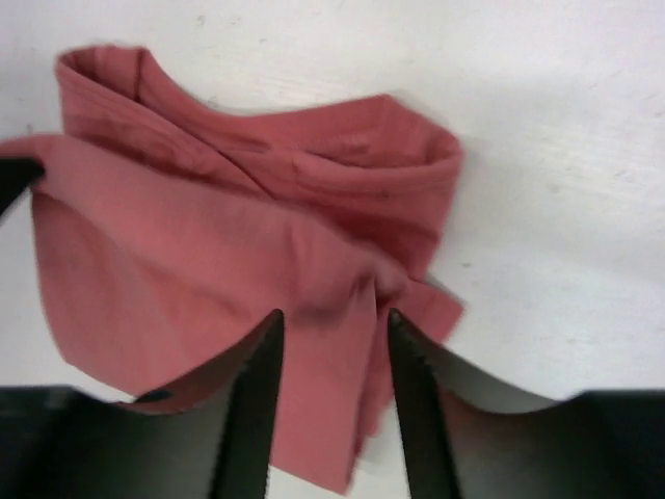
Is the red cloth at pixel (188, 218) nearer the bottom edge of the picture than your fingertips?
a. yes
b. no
b
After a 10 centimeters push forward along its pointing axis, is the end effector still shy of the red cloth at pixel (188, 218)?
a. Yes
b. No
b
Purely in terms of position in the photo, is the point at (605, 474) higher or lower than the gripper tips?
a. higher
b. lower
b
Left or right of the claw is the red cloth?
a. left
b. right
a
